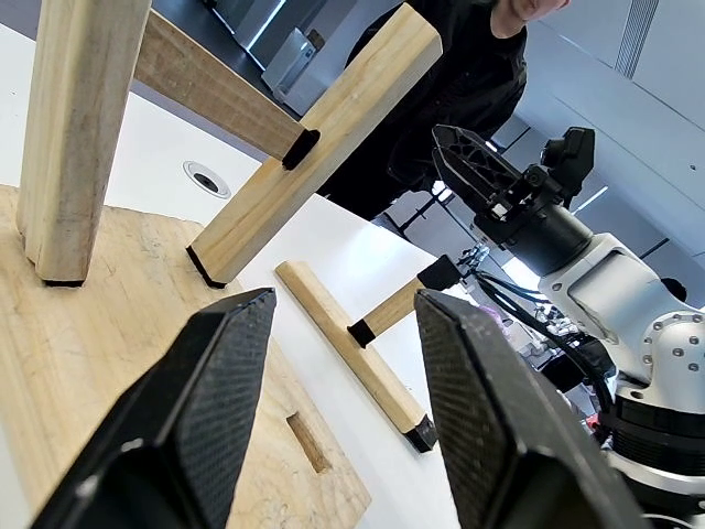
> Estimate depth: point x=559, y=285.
0.257 m
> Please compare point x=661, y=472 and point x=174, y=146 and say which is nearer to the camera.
Point x=661, y=472
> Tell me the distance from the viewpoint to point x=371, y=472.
0.266 m
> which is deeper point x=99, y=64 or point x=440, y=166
Point x=440, y=166
